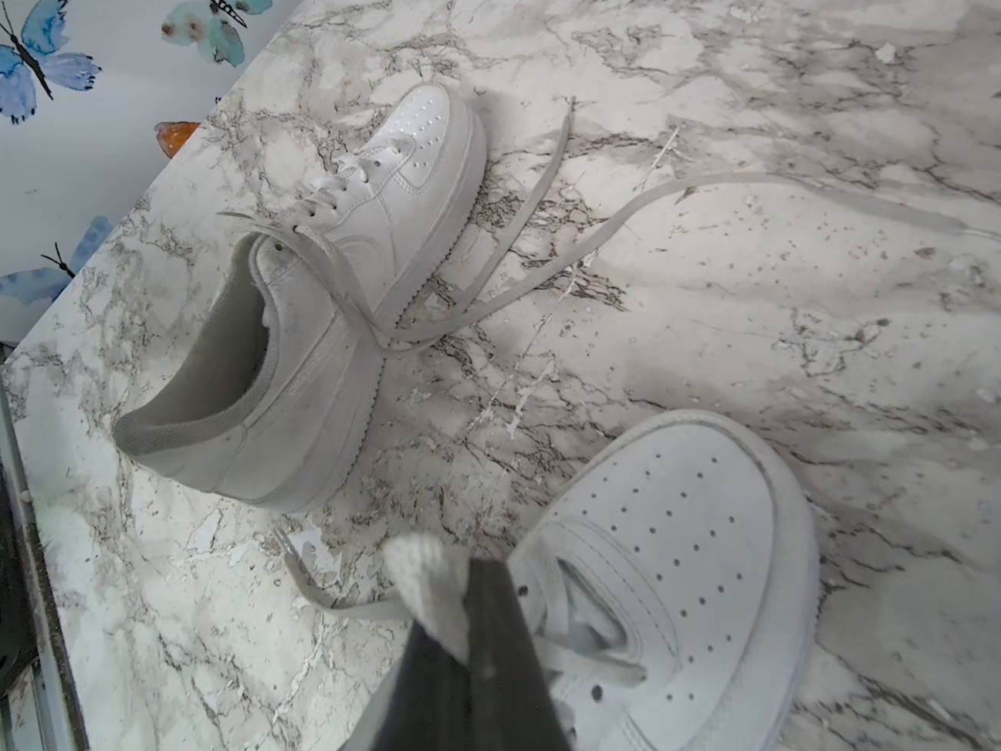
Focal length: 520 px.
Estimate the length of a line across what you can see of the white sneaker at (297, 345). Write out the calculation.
True size ≈ 26.0 cm
Opposite edges: (204, 490), (459, 98)
Size in the image = √((459 − 204)² + (490 − 98)²) = 468 px
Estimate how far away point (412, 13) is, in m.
0.50
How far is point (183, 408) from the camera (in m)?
0.26
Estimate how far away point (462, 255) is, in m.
0.34
